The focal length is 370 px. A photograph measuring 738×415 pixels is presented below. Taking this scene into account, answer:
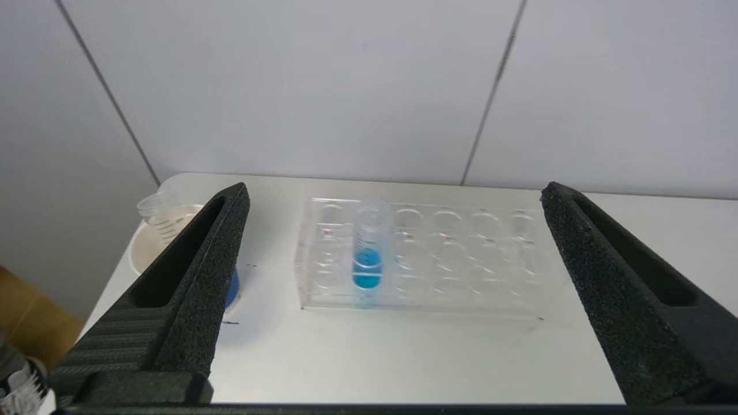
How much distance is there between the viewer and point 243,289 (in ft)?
1.268

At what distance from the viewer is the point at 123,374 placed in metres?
0.061

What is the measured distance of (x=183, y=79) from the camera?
0.382 metres

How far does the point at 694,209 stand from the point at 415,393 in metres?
0.460

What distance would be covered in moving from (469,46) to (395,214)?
0.628 feet

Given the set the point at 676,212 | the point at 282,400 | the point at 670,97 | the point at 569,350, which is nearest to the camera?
the point at 282,400

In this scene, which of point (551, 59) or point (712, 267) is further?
point (712, 267)

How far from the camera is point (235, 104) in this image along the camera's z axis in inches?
16.02

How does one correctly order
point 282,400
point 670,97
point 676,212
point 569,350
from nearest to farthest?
point 282,400, point 569,350, point 670,97, point 676,212

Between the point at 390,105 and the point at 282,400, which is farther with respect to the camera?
the point at 390,105

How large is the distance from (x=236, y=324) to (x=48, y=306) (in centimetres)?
117.6

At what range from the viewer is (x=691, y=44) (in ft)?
1.150

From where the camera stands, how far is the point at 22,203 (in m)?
0.563

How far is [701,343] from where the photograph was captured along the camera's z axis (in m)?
0.065

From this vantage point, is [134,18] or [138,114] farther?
[138,114]

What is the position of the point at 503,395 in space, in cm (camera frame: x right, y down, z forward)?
(12.2, 16.9, 32.7)

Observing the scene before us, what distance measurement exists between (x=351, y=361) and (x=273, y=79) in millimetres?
288

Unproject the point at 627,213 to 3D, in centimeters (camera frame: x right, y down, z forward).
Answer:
(34.4, 1.2, 48.3)

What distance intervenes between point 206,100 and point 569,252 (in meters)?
0.398

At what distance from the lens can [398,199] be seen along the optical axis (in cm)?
47.5

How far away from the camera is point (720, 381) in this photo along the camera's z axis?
6.0 centimetres

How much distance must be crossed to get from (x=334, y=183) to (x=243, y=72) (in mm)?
176

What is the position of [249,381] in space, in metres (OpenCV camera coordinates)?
(-0.102, 0.156, 0.327)
